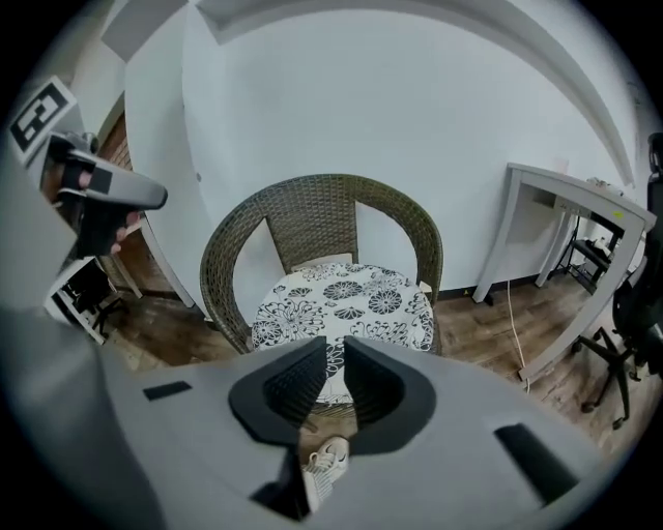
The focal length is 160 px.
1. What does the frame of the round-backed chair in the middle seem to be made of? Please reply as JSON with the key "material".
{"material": "woven wicker or rattan"}
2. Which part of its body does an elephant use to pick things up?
Its trunk
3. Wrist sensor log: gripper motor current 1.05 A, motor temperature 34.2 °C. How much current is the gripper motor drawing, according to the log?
The gripper motor is drawing 1.05 A.
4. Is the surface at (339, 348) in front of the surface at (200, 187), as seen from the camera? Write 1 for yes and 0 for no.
1
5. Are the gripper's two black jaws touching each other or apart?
Slightly apart
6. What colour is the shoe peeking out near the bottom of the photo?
The shoe is white.
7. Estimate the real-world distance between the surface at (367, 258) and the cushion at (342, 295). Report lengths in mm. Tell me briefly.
About 263 mm.
